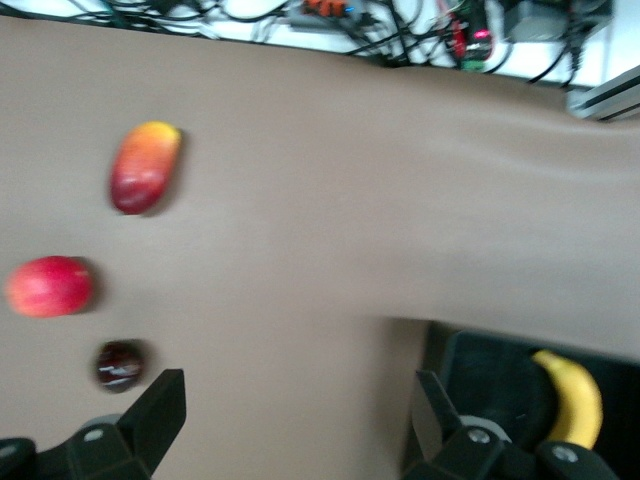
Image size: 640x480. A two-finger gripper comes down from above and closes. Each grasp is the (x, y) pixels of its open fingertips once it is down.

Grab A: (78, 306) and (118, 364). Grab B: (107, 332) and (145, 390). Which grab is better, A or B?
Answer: B

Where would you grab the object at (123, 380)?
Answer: [[106, 334], [144, 389]]

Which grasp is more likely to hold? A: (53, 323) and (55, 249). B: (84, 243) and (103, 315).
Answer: A

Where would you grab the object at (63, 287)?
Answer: [[47, 249], [61, 323]]

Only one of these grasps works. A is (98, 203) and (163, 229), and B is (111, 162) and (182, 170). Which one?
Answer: B

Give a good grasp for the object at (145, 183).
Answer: [[115, 154], [180, 180]]

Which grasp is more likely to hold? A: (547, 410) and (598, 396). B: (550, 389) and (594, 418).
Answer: A

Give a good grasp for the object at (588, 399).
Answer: [[546, 401], [597, 384]]

